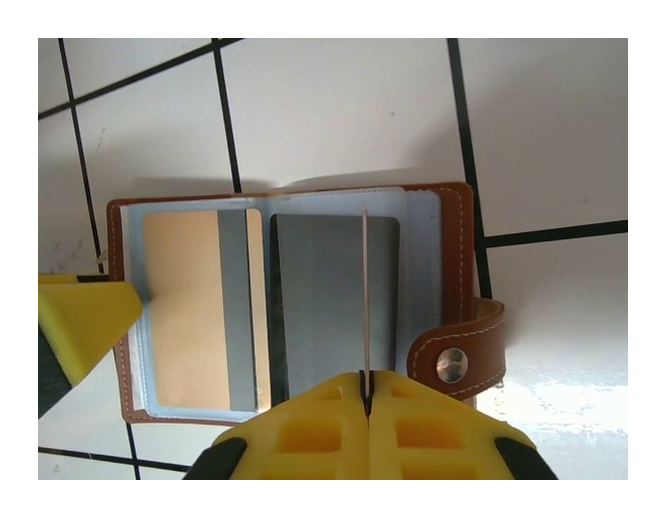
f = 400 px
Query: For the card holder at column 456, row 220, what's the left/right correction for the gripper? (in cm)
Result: right by 3.1
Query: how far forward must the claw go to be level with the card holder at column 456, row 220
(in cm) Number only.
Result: 5.9
